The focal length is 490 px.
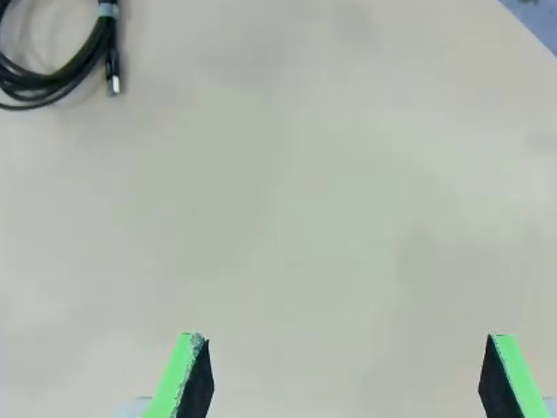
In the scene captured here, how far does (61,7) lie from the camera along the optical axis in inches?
14.23

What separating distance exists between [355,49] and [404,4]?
0.06 meters

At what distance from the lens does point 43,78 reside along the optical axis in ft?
1.10

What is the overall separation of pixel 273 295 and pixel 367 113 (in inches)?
5.76

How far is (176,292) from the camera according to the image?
0.34 meters

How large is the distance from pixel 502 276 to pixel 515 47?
18.1 cm

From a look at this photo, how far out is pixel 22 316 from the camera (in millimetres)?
350

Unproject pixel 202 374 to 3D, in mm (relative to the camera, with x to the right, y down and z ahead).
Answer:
(-22, 45, 128)

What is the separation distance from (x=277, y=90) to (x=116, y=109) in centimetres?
12.3

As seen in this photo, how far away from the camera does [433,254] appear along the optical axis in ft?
1.10

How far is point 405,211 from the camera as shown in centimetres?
33.8

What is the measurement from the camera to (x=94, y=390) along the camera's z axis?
1.129 feet

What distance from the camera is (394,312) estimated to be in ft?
1.10

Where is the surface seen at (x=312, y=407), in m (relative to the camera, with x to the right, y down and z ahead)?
(0.023, 0.145, 0.335)

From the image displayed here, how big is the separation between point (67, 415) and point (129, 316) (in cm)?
10.5

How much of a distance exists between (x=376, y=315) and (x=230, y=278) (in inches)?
4.19

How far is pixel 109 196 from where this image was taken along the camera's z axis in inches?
13.79

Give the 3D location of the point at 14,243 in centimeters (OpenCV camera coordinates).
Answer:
(-21.4, 2.6, 35.3)
